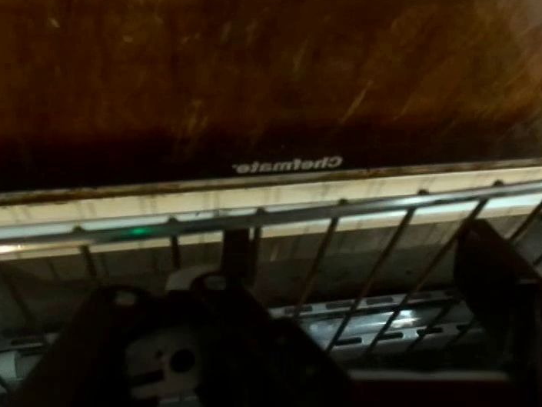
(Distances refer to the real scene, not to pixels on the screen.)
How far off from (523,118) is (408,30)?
80 millimetres

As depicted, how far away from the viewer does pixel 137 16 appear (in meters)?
0.166

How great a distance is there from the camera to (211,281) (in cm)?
12.2

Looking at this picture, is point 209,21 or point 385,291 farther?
point 385,291

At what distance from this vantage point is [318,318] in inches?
12.80

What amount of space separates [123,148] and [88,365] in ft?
0.422

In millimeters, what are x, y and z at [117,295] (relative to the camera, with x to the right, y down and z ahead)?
(-31, 18, 113)

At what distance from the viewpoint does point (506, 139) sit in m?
0.249

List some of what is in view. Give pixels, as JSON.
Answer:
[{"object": "rack", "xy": [298, 215]}]

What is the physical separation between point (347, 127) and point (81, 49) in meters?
0.105

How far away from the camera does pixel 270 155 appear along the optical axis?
229mm

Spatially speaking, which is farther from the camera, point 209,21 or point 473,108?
point 473,108

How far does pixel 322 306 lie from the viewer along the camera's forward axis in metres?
0.321

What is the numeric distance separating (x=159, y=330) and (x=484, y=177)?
169 mm

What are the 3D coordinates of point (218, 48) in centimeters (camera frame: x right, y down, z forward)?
(-1.7, -5.0, 18.2)

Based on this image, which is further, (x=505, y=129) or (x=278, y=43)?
(x=505, y=129)

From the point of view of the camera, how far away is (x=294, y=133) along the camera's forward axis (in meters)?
0.222

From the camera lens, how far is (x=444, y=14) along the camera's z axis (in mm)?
187
